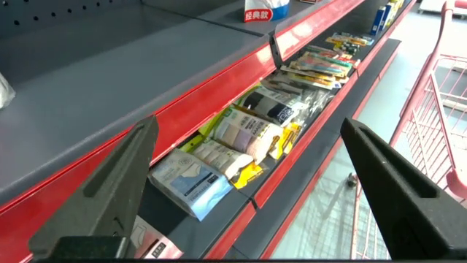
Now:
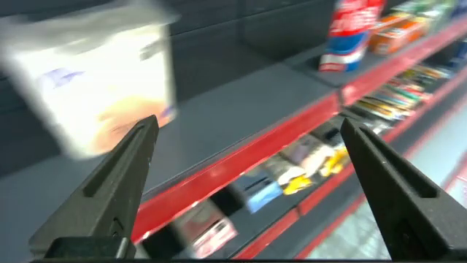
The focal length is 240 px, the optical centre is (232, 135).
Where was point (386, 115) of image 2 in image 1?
[326, 85]
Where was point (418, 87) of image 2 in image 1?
[346, 55]
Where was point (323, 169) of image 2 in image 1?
[274, 152]
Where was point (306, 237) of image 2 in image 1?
[271, 229]
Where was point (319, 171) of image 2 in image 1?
[269, 154]
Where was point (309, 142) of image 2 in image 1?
[253, 124]
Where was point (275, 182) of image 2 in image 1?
[222, 176]
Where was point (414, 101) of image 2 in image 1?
[347, 68]
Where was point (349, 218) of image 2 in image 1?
[309, 197]
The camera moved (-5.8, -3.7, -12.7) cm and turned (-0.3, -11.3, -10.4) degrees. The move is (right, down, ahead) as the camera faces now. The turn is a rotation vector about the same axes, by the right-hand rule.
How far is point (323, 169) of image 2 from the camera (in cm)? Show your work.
In image 1: (274, 152)
Lens distortion: small
Corrected for the turn = (274, 152) rotated by (0.3, 11.3, 10.4) degrees = (321, 164)
Parallax in y = 164 - 169 = -5 px, too small to triangulate
Depth by eye ≈ 82.7 cm
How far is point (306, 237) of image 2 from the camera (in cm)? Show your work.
In image 1: (271, 229)
Lens distortion: small
Corrected for the turn = (271, 229) rotated by (0.3, 11.3, 10.4) degrees = (303, 242)
Parallax in y = 242 - 237 = 5 px, too small to triangulate
Depth by eye ≈ 105.6 cm
